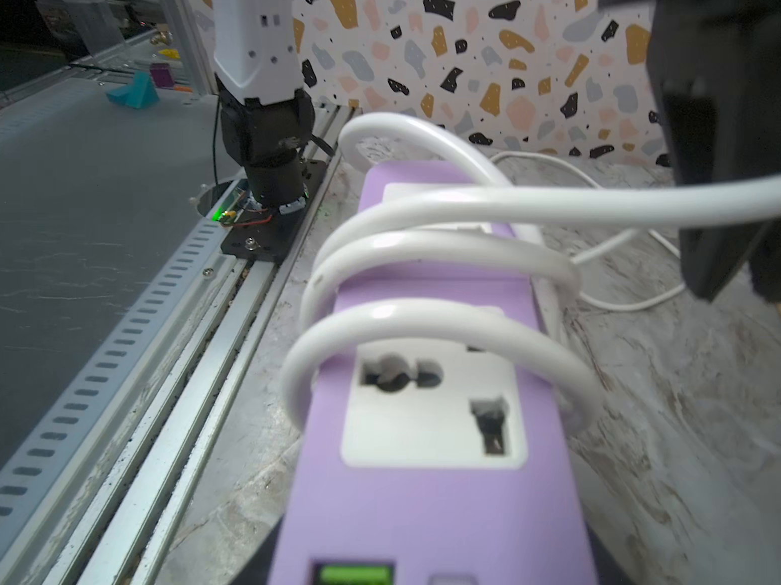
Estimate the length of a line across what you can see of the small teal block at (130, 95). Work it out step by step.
True size ≈ 6.9 cm
Edges: (115, 103), (153, 84)
Size in the image = √((153 - 115)² + (103 - 84)²) = 42 px
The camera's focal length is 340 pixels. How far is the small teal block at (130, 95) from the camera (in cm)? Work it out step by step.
Depth = focal length · true size / size in the image = 340 · 6.9 / 42 = 55.9 cm
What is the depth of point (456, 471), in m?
0.06
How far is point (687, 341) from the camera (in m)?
0.37
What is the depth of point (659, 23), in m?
0.10
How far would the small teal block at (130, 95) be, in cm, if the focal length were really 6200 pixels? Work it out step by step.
Depth = focal length · true size / size in the image = 6200 · 6.9 / 42 = 1018.6 cm
